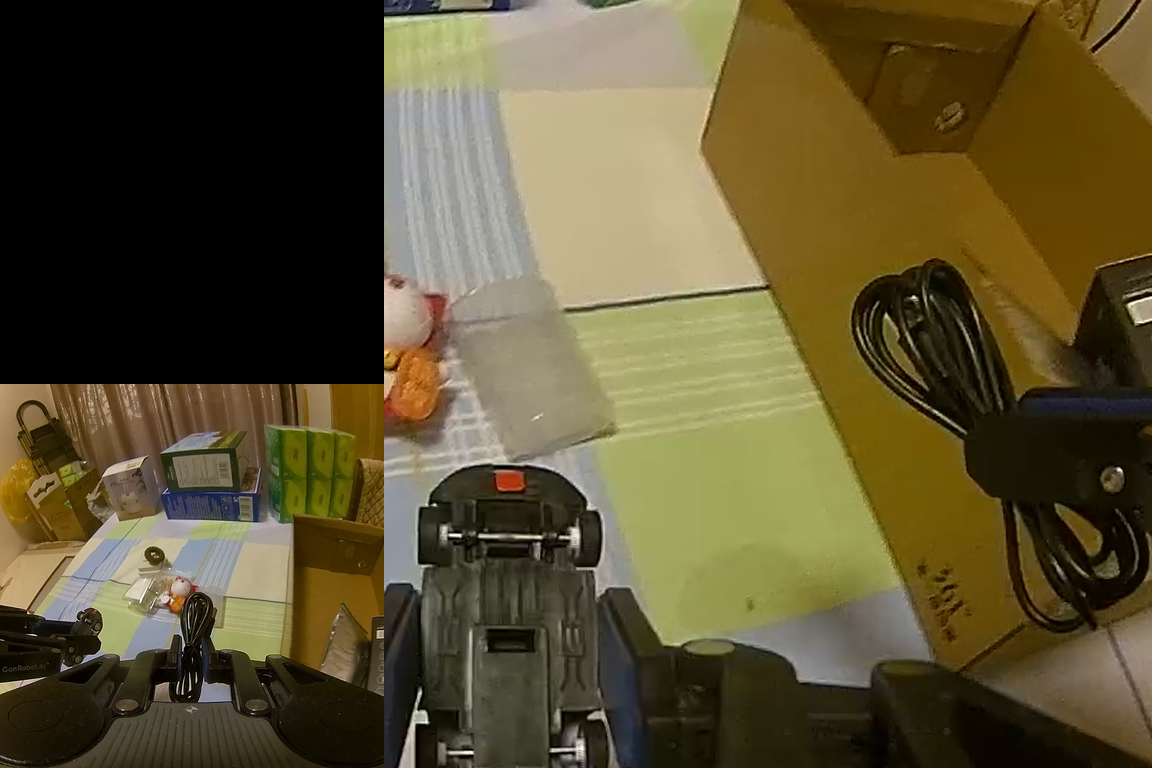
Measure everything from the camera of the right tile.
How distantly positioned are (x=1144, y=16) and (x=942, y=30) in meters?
0.59

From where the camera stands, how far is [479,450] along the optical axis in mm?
367

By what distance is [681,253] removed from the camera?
47.6 centimetres

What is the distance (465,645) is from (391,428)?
0.25 m

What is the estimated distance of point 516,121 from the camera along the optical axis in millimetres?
499

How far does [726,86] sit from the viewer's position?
0.49m

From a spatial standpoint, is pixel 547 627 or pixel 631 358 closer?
pixel 547 627

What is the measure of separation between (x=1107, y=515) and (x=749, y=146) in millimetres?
339

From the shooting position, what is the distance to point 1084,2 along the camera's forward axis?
3.158 feet

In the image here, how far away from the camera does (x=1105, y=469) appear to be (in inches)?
7.00

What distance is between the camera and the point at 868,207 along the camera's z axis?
0.38m

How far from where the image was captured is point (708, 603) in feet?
1.18

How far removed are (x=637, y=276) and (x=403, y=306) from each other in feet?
0.45

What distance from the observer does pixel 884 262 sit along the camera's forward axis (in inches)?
14.80

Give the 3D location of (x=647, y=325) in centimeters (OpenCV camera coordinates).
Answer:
(-5.8, -2.8, 43.9)

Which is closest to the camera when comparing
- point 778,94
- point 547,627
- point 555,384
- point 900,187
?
point 547,627

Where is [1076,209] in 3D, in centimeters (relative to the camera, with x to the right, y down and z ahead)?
(19.8, -10.6, 54.1)

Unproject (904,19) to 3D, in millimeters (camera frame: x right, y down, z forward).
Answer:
(89, -207, 498)

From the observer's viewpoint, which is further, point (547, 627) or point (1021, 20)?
point (1021, 20)

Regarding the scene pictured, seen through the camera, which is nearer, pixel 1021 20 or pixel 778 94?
pixel 778 94

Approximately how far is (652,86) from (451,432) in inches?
11.57

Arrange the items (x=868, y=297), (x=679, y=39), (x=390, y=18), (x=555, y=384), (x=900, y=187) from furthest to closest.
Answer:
(x=679, y=39), (x=390, y=18), (x=555, y=384), (x=900, y=187), (x=868, y=297)

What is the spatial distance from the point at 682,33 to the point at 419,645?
0.56 m
